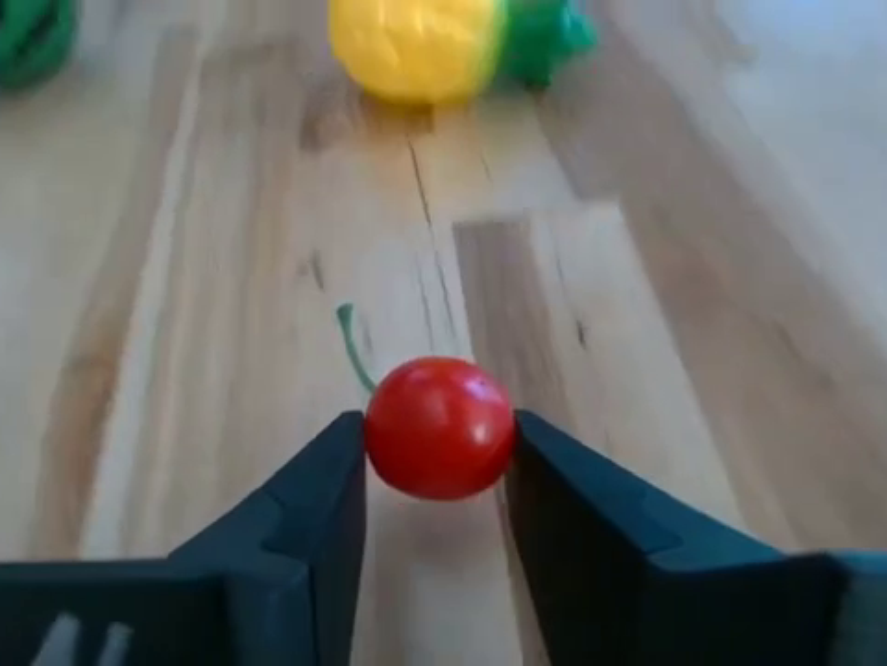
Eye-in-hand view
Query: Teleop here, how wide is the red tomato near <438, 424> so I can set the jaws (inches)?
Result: About 1in
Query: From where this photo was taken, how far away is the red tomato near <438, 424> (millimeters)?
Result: About 91mm
